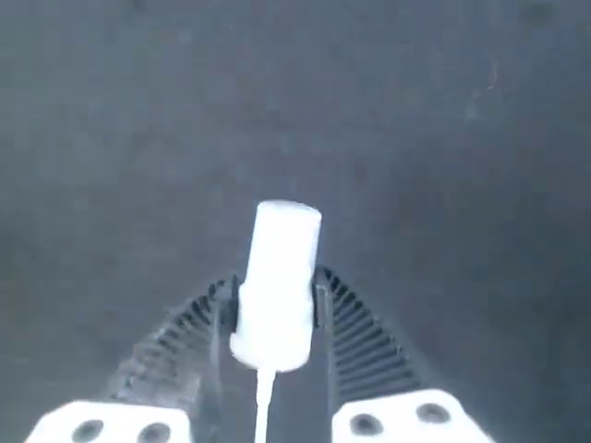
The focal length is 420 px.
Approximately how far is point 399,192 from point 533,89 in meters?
0.09

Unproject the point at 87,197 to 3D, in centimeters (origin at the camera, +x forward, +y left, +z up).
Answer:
(22.1, 11.4, 1.3)

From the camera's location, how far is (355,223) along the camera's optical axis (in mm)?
217

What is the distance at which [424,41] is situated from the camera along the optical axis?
0.23 m

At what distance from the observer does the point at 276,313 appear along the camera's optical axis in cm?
11.9

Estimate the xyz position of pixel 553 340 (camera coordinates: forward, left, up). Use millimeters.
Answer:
(210, -126, -60)

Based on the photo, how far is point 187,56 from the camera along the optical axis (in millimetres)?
229

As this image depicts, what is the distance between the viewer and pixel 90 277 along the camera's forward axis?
21.6cm

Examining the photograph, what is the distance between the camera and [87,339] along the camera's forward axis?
213 mm

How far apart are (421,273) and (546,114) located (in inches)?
4.22

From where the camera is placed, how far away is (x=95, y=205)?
0.22 meters

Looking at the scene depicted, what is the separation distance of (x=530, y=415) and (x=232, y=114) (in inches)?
8.55

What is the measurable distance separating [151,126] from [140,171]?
2.5 cm

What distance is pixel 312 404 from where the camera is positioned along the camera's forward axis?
209 mm

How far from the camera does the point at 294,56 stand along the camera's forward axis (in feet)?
0.75

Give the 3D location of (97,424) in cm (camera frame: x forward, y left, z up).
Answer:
(7.3, 3.6, -3.5)

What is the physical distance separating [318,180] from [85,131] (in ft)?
0.42

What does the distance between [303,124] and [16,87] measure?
0.526 ft
